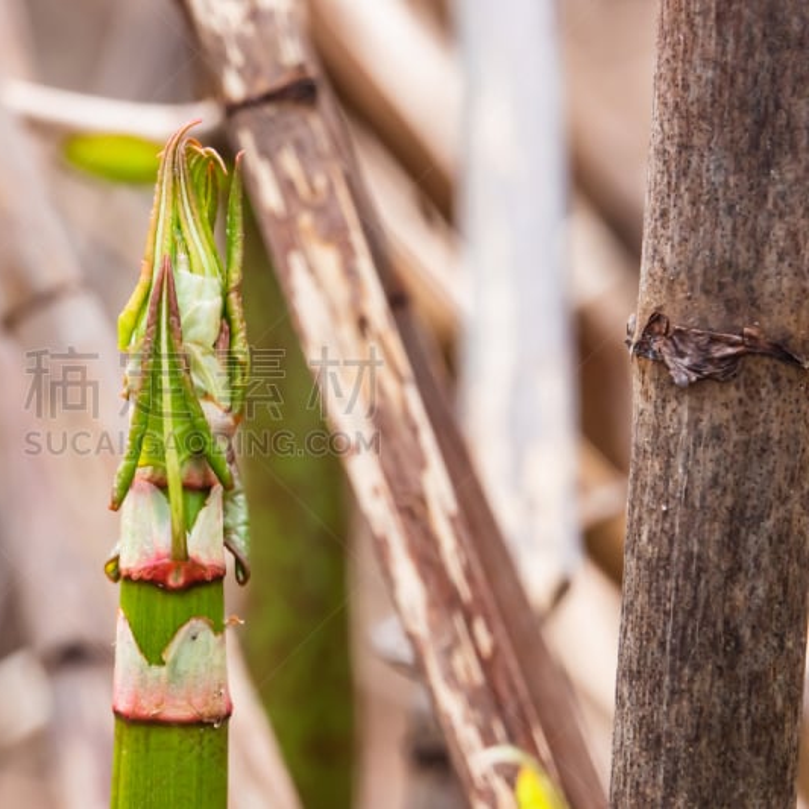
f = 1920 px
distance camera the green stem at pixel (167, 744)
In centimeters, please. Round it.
23 centimetres
